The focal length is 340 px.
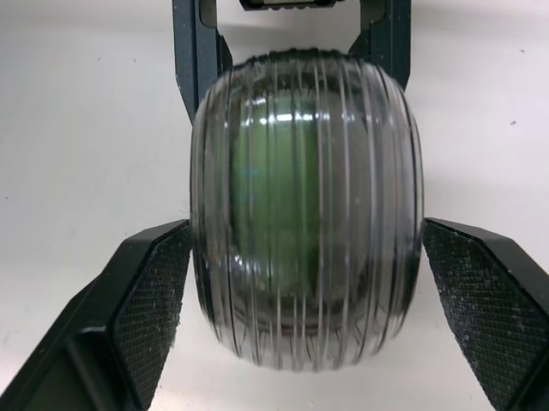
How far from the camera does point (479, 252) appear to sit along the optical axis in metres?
0.072

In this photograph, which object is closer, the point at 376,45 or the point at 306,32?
the point at 376,45

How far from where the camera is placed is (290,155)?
0.075m

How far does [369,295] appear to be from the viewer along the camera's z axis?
82mm

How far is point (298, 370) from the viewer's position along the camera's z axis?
0.292ft

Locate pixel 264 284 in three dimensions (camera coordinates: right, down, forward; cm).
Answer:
(-0.3, 1.8, 7.9)

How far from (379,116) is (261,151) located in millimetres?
30

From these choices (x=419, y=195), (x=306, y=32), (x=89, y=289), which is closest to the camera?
(x=89, y=289)

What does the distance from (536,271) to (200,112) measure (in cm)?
8.6

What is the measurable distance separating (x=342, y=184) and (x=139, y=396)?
0.060m

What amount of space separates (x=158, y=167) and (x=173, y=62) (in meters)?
0.045

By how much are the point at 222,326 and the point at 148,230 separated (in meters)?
0.032

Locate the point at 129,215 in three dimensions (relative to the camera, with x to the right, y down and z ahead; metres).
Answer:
(-0.063, 0.004, 0.142)

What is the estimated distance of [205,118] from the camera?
0.087 m

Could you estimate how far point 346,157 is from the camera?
7.6 cm

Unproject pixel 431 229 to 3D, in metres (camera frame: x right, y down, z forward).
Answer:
(0.043, 0.006, 0.092)

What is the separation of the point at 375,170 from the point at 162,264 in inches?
2.11

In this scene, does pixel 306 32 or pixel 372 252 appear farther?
pixel 306 32

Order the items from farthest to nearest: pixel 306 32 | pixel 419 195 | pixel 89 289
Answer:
pixel 306 32, pixel 419 195, pixel 89 289

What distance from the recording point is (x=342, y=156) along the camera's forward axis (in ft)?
0.248

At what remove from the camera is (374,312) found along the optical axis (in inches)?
3.27

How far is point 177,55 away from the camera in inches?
4.04
